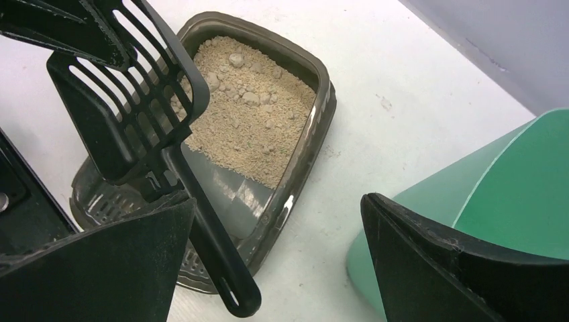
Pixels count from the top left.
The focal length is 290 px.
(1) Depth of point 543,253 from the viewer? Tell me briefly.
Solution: Maybe 0.366 m.
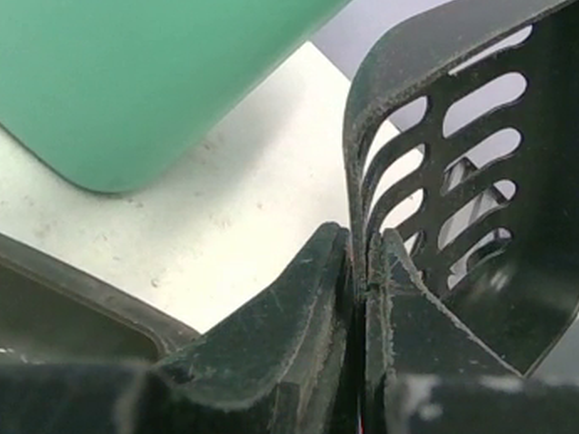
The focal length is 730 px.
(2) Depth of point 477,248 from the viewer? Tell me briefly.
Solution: Maybe 0.197 m.
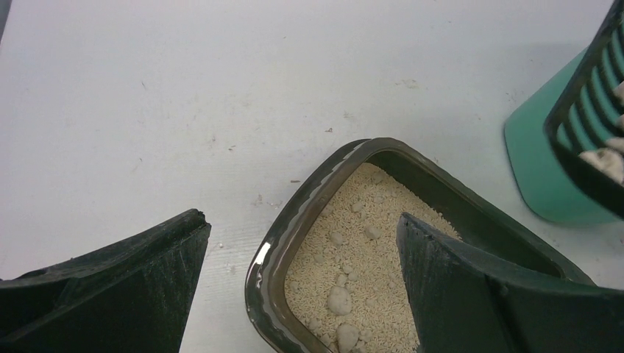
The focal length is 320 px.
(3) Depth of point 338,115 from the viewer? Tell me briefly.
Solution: Maybe 0.465 m.
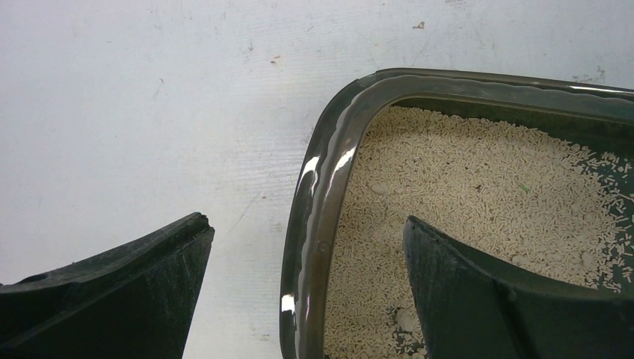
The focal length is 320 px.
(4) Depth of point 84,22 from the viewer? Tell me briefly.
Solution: Maybe 0.337 m.
